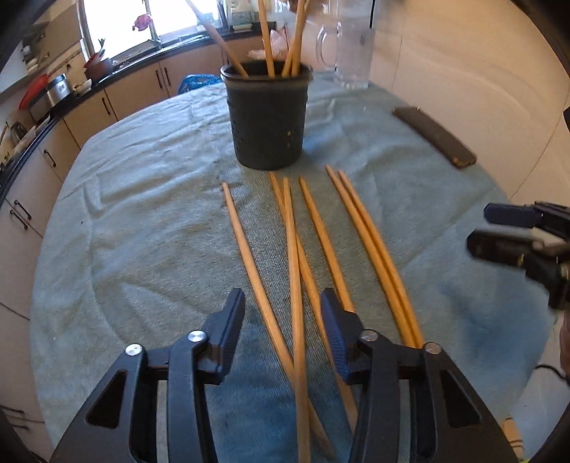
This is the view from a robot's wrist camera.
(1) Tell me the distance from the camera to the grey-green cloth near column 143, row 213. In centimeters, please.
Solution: 19.1
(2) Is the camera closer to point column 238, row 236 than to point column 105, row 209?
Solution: yes
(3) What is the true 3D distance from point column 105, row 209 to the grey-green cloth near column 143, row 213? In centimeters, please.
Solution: 7.1
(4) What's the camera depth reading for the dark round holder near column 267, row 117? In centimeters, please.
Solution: 16.5
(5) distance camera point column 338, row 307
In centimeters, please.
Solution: 9.7
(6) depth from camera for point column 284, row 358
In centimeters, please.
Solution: 12.3
